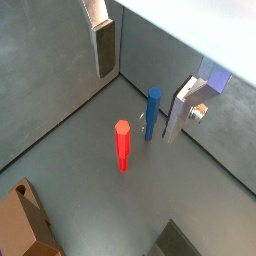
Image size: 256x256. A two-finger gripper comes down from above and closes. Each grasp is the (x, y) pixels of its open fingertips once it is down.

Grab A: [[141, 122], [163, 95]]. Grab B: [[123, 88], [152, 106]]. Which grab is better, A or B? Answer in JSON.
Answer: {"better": "A", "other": "finger_hits_object"}

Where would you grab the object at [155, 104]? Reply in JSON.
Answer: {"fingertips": [[141, 105], [164, 111]]}

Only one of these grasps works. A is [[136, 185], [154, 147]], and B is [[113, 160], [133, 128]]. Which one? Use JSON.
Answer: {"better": "B", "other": "misses"}

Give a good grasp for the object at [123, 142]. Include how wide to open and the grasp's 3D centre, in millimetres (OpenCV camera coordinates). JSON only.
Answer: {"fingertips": [[109, 142], [136, 142]], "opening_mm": 44, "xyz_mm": [-3, 16, 257]}

